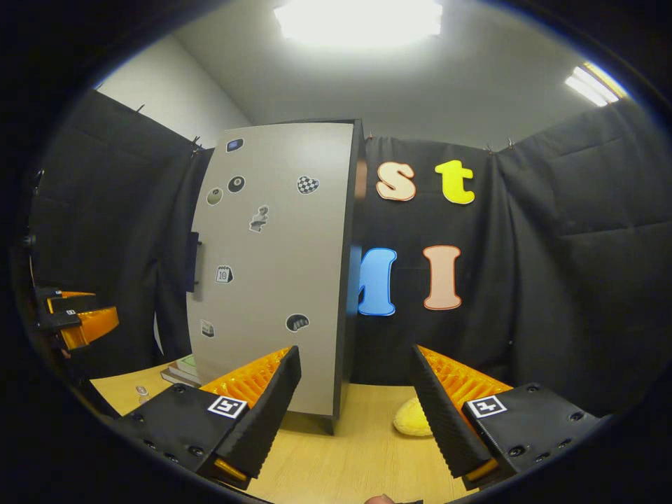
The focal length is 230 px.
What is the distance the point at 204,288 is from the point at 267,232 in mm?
206

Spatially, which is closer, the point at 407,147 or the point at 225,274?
the point at 225,274

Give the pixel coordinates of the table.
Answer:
[353, 462]

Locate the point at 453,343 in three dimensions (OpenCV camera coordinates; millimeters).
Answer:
(498, 446, 796)

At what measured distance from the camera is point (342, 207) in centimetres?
46.3

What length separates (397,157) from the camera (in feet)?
3.434

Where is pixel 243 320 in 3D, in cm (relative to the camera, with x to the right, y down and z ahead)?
(-19.9, 16.4, 43.2)

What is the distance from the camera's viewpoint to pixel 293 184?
0.462 meters

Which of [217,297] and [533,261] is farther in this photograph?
[533,261]

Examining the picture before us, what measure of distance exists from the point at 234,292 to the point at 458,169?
1.142 m

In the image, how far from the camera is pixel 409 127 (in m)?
1.184

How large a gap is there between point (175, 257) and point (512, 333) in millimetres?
1586

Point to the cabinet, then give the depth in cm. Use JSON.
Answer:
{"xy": [276, 266], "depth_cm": 44.5}

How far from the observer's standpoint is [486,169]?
36.16 inches

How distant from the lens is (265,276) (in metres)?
0.442

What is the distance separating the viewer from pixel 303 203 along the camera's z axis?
1.510 feet

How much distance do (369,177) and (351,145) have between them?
578 millimetres

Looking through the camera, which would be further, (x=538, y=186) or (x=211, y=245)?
(x=538, y=186)

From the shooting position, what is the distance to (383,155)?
1.066 m
